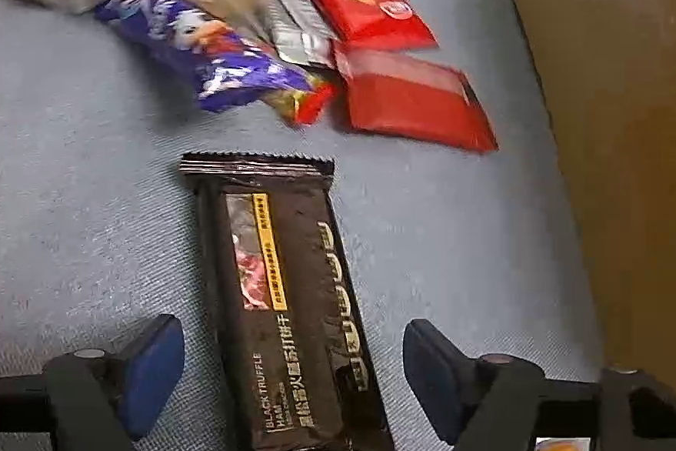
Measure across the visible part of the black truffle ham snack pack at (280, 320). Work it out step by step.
Physical size ≈ 4.0 cm
Opposite edges: (215, 334), (357, 305)
Size in pixels = √((357 − 215)² + (334 − 305)²) = 145 px
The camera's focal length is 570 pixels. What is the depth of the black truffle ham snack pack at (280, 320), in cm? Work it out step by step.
Distance = focal length × physical size ÷ size in pixels = 570 × 4.0 ÷ 145 = 15.7 cm
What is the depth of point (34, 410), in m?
0.08
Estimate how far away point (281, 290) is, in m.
0.15
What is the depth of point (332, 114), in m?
0.24
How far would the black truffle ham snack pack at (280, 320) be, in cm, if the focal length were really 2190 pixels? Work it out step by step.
Distance = focal length × physical size ÷ size in pixels = 2190 × 4.0 ÷ 145 = 60.4 cm
